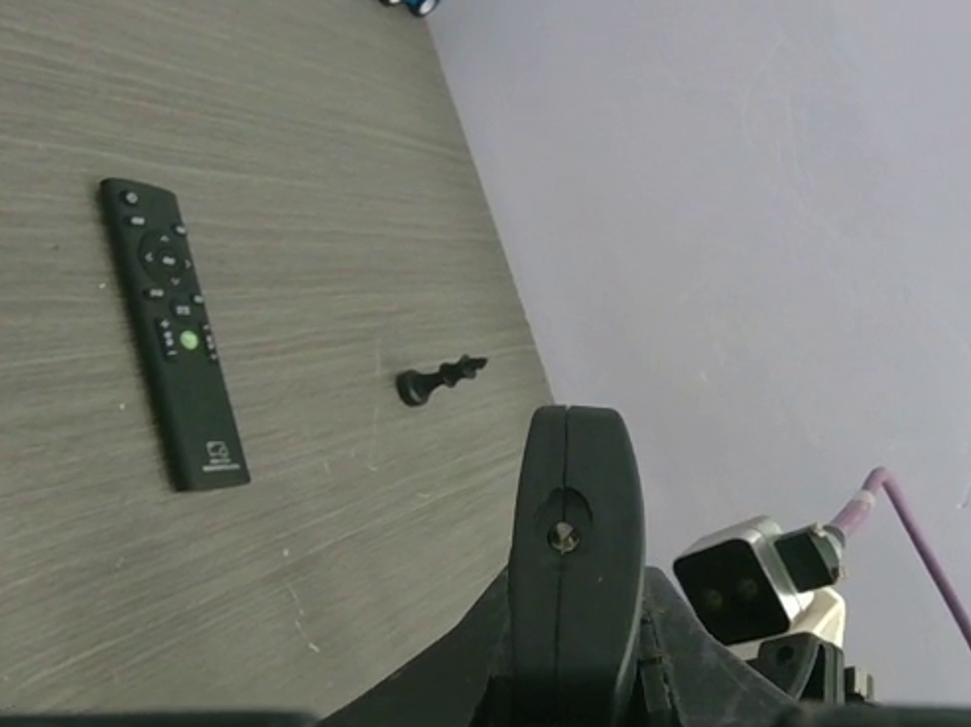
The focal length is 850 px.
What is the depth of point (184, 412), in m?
0.395
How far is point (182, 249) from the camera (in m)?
0.421
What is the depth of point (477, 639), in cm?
10.3
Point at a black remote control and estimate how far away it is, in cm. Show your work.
Position in the image: (138, 207)
Endpoints: (134, 182), (214, 487)
Size in the image = sqrt((214 - 134)^2 + (487 - 182)^2) = 315 px
True size ≈ 15.1 cm
Distance from the camera = focal length * true size / size in the image = 850 * 15.1 / 315 = 40.7 cm
